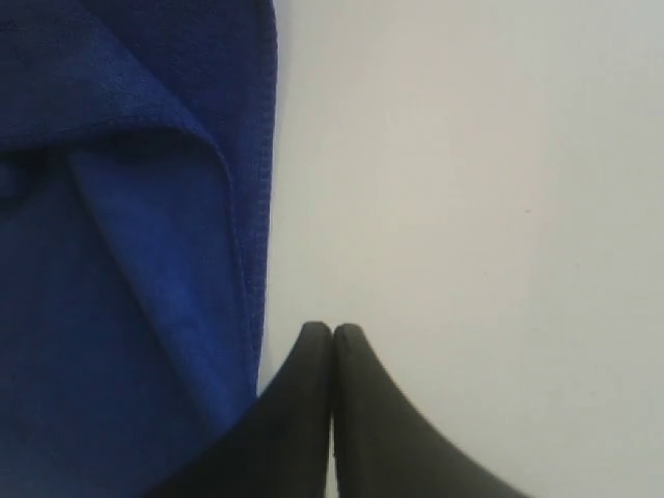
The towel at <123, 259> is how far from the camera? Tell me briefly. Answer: The camera depth at the towel at <123, 259> is 22.0cm.
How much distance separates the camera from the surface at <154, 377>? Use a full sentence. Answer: Seen from the camera, the surface at <154, 377> lies at a depth of 23.4cm.
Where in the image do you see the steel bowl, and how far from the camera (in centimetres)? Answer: This photo doesn't show any steel bowl.
